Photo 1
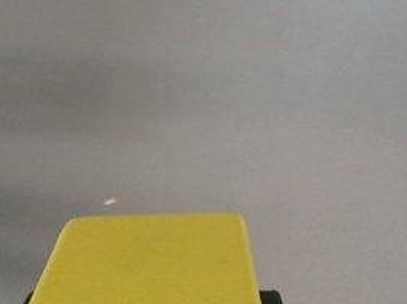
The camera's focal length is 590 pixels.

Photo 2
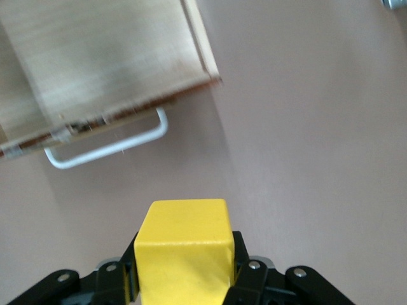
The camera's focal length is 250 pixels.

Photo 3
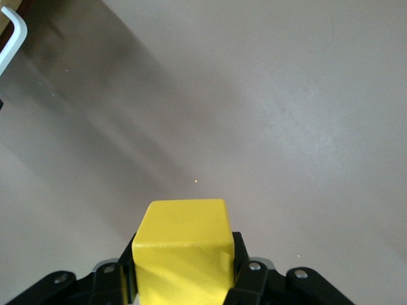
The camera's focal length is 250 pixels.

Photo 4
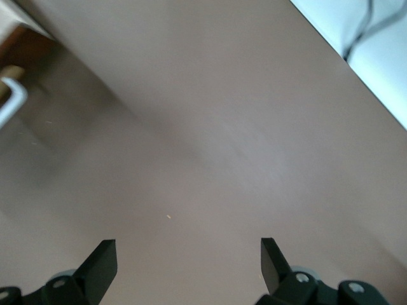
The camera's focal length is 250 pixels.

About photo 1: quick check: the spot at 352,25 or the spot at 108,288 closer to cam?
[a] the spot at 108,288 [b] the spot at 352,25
[a] the spot at 108,288
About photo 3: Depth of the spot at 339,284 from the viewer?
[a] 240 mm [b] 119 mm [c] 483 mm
[c] 483 mm
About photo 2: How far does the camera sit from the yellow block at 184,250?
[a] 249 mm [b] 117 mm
[b] 117 mm
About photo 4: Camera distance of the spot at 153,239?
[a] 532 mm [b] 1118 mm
[a] 532 mm
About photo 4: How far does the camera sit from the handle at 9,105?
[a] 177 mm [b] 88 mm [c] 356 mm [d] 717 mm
[c] 356 mm
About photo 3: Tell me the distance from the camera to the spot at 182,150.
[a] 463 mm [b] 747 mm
[a] 463 mm
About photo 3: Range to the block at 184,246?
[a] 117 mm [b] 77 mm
[a] 117 mm
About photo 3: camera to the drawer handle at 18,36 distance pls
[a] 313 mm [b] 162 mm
[a] 313 mm
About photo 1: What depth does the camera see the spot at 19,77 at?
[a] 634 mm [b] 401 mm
[b] 401 mm
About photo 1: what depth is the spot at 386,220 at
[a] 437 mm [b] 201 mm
[a] 437 mm
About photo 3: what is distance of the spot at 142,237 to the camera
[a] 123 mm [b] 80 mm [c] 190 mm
[a] 123 mm
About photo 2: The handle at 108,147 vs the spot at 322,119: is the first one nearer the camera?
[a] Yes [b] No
[a] Yes
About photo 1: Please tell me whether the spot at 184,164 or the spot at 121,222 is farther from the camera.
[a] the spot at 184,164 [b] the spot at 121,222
[a] the spot at 184,164
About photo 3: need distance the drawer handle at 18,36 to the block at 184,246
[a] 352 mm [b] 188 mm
[a] 352 mm
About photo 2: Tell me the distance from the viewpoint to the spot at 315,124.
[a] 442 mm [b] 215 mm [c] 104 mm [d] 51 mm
[a] 442 mm
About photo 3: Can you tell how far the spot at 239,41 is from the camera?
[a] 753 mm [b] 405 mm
[b] 405 mm
